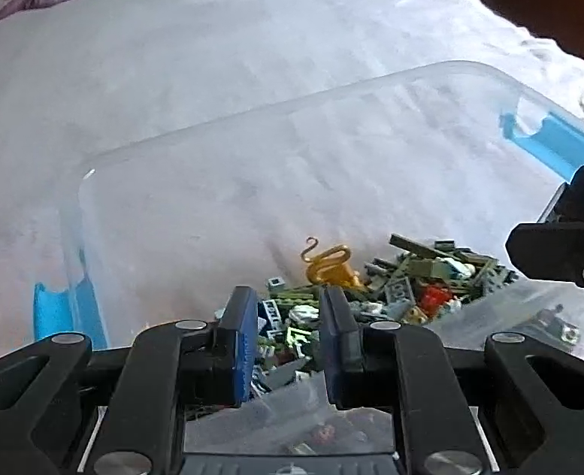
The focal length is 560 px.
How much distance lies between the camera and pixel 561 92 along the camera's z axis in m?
0.613

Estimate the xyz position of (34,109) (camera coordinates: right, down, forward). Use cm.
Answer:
(-36.9, -17.4, 72.8)

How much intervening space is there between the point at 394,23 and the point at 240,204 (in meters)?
0.495

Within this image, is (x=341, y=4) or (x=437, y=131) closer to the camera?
(x=437, y=131)

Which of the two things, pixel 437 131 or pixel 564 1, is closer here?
pixel 437 131

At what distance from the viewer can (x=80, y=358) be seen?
91 mm

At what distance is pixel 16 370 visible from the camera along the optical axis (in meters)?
0.083

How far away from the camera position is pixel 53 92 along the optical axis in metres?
0.765

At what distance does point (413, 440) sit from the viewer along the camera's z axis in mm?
68

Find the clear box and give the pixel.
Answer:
(428, 103)

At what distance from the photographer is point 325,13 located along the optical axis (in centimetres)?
91.3

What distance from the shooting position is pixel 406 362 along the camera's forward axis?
0.091 m

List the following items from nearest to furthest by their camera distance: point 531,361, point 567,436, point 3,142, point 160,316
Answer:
1. point 567,436
2. point 531,361
3. point 160,316
4. point 3,142

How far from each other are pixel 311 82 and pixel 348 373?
2.063 feet

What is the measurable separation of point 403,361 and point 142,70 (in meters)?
0.781

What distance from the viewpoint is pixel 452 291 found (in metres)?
0.337

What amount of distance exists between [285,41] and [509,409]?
808mm

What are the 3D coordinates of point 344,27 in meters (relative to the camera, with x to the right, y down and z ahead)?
(0.084, -0.329, 0.841)
